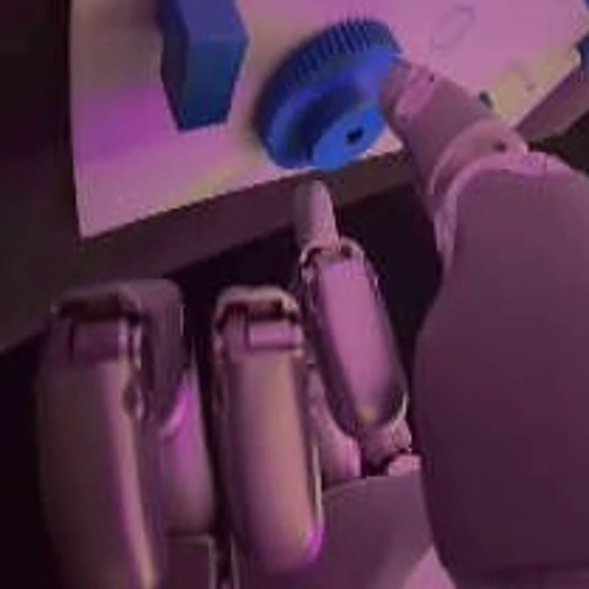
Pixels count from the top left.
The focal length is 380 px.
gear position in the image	331,91
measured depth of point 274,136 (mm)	122
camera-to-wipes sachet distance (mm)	No wipes sachet in this image.
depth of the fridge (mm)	Not in this picture.
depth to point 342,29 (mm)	109
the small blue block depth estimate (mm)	62
